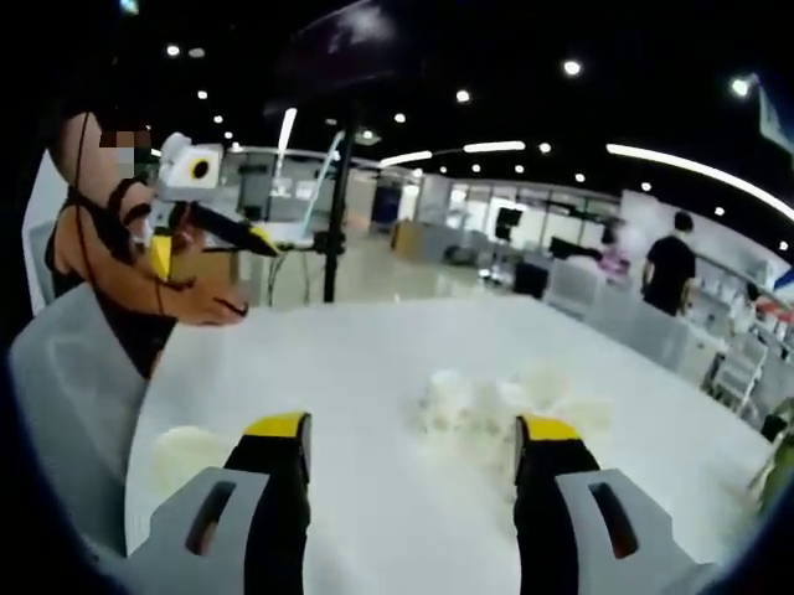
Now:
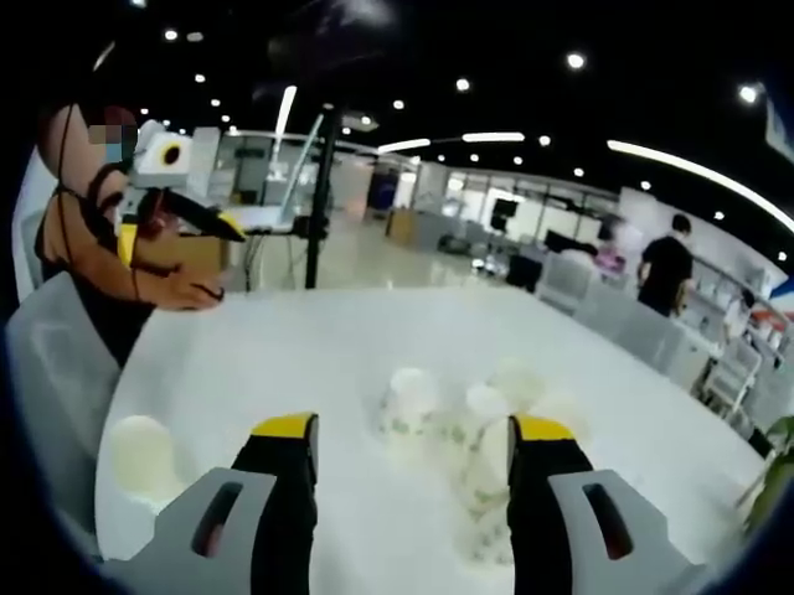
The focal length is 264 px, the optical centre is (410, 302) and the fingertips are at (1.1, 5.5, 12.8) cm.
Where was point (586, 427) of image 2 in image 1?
[605, 418]
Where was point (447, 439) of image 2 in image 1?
[481, 434]
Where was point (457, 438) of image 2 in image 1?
[492, 431]
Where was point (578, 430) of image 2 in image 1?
[594, 427]
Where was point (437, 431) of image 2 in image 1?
[472, 427]
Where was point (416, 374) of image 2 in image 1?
[453, 376]
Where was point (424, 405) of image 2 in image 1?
[462, 403]
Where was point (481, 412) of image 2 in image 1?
[514, 406]
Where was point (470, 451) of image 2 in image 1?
[505, 443]
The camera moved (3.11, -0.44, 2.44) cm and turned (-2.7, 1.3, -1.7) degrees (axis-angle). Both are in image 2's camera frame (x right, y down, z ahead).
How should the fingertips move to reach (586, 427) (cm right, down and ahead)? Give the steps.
Same point in image 1: (605, 418)
Lens distortion: too large to triangulate
Depth ≈ 22.1 cm
Right of the camera ≈ 19.5 cm
Down from the camera ≈ 13.9 cm
From the fingertips = (right, down, depth) − fingertips = (19.5, 13.9, 22.1) − (1.1, 5.5, 12.8) = (18.4, 8.4, 9.3) cm
Would closing now pinch that exact spot? no
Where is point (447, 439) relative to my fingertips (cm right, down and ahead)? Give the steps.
Same point in image 1: (481, 434)
Lens distortion: too large to triangulate
Depth ≈ 24.4 cm
Right of the camera ≈ 3.8 cm
Down from the camera ≈ 14.1 cm
From the fingertips = (right, down, depth) − fingertips = (3.8, 14.1, 24.4) − (1.1, 5.5, 12.8) = (2.7, 8.6, 11.6) cm
Would closing now pinch that exact spot? no
